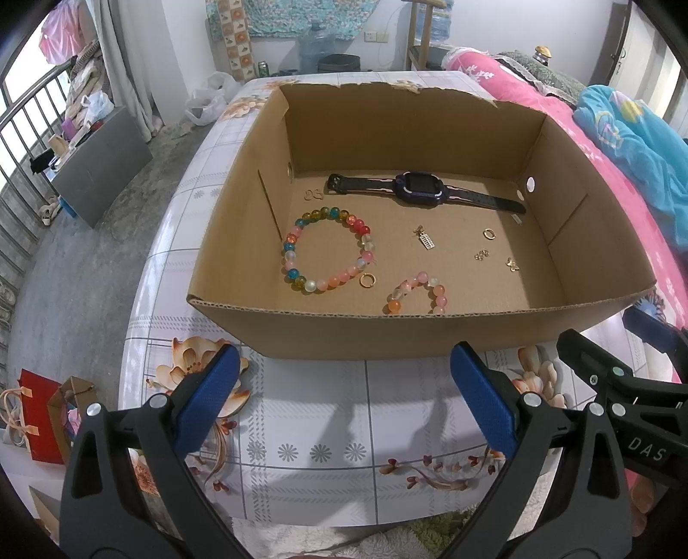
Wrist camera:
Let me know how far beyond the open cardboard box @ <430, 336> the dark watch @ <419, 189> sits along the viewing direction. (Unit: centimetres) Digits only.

14.0

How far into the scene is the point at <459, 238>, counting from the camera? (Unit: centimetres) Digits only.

24.4

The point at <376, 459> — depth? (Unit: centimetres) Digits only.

15.6

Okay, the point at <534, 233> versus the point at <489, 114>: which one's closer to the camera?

point at <489, 114>

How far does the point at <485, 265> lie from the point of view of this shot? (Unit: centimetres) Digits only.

22.9

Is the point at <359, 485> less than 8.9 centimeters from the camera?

No

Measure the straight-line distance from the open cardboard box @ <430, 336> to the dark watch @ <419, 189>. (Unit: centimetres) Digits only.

18.6

